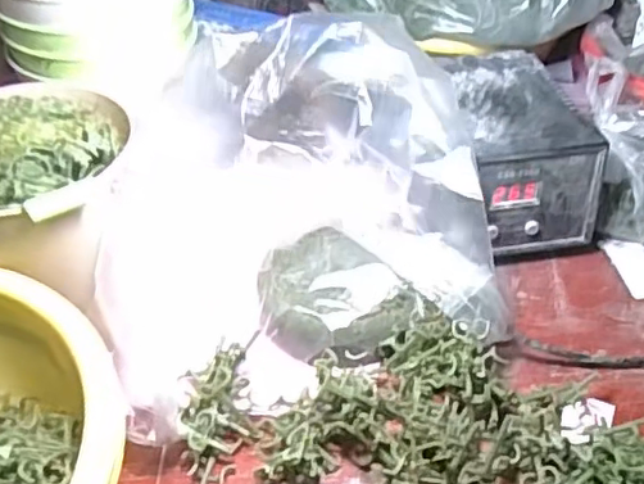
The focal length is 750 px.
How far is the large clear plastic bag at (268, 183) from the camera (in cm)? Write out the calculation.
Opposite edges: (94, 279), (479, 175)
True size ≈ 23.4 cm
Apparent size = √((479 - 94)² + (279 - 175)²) = 399 px
Distance from the camera = focal length · true size / apparent size = 750 · 23.4 / 399 = 44.0 cm
